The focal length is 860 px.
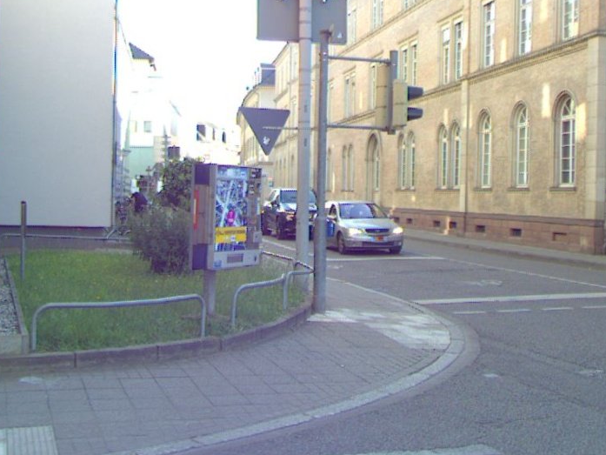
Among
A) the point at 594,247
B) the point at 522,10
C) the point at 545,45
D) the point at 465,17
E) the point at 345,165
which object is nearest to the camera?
the point at 594,247

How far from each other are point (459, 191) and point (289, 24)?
69.0 ft

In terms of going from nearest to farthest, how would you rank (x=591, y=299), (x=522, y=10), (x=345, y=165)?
1. (x=591, y=299)
2. (x=522, y=10)
3. (x=345, y=165)

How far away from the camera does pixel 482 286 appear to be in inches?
576

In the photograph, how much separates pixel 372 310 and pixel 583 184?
603 inches

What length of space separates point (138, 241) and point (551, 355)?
6014 millimetres

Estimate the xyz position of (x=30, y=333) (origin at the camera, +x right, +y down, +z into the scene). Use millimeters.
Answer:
(-2402, 902, 7418)

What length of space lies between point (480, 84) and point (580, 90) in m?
6.99

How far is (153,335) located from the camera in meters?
7.91

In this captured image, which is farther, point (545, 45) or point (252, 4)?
point (545, 45)

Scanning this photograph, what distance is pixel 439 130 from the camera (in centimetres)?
3723

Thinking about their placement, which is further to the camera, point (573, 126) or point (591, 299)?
point (573, 126)

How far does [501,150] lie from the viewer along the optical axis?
30092 millimetres

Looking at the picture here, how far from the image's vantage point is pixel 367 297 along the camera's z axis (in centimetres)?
1249

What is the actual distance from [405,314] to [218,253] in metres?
3.37

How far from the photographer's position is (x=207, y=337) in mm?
8123

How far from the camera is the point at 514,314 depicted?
11.4m

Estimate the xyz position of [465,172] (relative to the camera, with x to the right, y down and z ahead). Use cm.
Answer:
(611, -203, 3302)

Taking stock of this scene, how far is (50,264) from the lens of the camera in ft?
39.5

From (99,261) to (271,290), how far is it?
3.64 m

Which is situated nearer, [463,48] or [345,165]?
[463,48]

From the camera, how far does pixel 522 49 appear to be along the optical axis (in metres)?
28.3

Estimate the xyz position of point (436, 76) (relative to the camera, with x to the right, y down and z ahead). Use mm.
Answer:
(5647, -6238, 37243)
